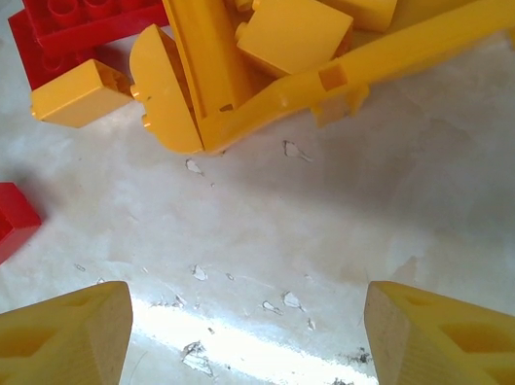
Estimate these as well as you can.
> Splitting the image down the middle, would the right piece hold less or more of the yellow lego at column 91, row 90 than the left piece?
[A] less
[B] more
[A] less
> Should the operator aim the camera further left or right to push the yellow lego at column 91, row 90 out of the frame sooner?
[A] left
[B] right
[B] right
